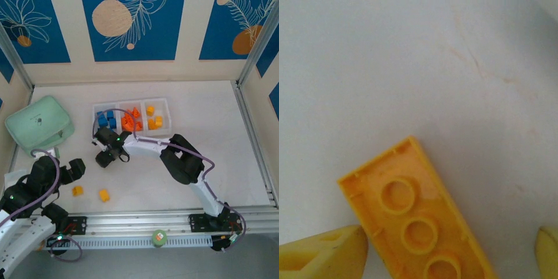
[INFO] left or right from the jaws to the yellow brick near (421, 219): left
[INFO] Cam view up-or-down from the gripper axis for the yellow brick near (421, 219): up
